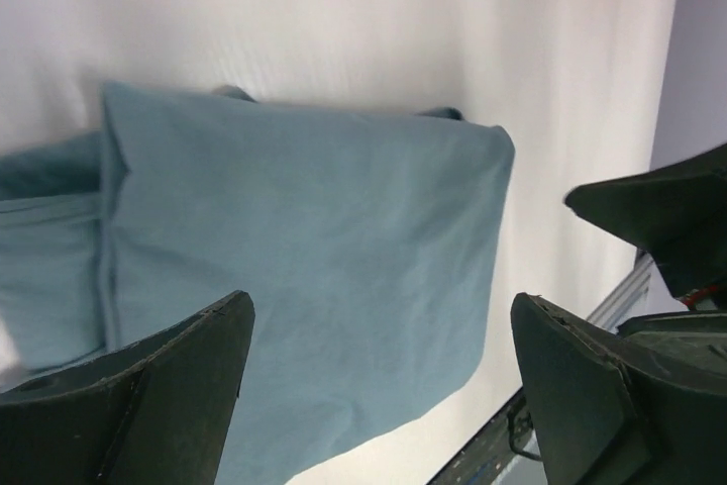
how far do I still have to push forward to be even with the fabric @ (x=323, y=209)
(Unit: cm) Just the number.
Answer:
8.6
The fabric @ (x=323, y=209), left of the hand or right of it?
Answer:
left
